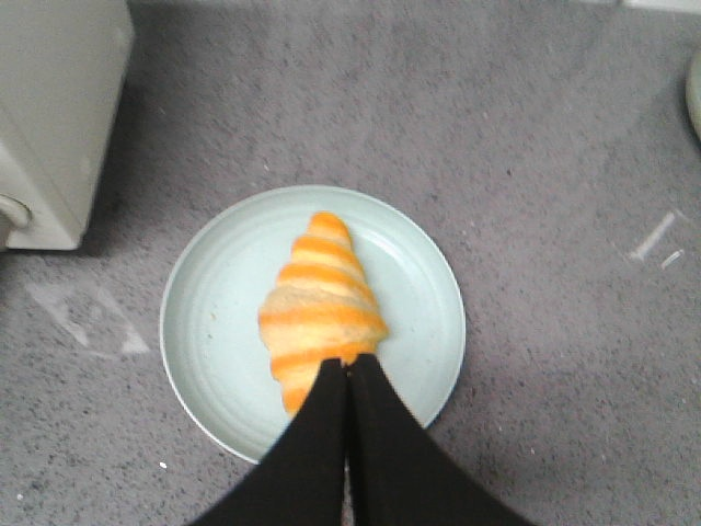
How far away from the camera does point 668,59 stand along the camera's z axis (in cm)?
55.2

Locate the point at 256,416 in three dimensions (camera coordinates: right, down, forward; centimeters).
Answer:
(-6.3, 10.7, 34.7)

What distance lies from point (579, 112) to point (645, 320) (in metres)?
0.206

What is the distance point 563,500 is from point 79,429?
1.005 feet

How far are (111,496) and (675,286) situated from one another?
1.401ft

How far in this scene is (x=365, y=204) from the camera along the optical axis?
40.2cm

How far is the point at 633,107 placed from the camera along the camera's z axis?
0.515 m

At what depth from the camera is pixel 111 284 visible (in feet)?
1.236

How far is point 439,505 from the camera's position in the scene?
0.210 feet

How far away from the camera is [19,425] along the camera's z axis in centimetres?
32.8

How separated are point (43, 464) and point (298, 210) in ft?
0.748

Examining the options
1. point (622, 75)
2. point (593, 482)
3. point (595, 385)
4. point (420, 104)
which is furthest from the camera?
point (622, 75)

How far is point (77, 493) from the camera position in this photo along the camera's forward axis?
0.317m

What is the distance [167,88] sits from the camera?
0.462 m

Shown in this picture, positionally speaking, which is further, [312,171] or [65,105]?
[312,171]

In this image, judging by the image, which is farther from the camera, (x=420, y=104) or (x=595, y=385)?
(x=420, y=104)

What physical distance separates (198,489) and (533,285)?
10.84 inches

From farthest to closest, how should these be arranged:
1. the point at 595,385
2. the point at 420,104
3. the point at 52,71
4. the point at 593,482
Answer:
the point at 420,104
the point at 595,385
the point at 593,482
the point at 52,71

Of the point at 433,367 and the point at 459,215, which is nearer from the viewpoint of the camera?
the point at 433,367

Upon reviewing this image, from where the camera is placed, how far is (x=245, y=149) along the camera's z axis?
441 millimetres

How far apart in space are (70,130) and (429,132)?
11.06 inches

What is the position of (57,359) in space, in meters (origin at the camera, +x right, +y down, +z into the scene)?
(-0.192, 0.070, 0.349)

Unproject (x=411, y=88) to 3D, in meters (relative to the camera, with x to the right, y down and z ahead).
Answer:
(0.052, -0.150, 0.494)
